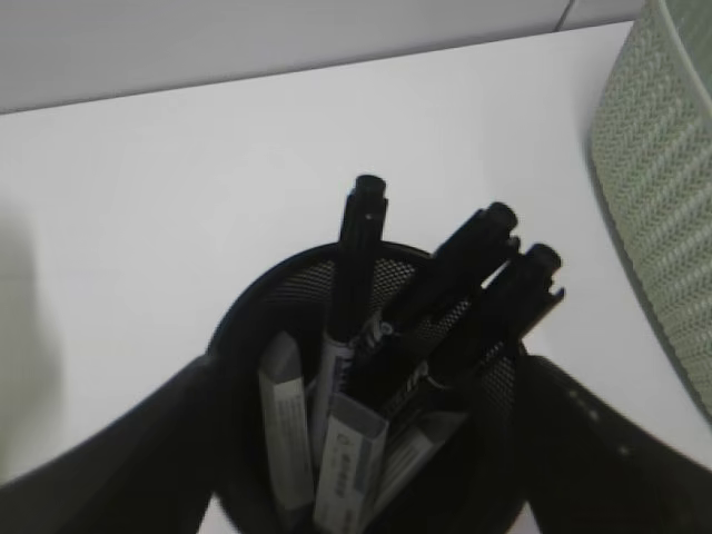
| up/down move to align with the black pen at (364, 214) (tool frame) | Up by 0.034 m |
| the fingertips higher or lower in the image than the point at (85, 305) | Lower |
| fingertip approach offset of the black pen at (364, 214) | 0.022 m |
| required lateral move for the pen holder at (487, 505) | Right |
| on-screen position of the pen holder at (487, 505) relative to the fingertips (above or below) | Below |
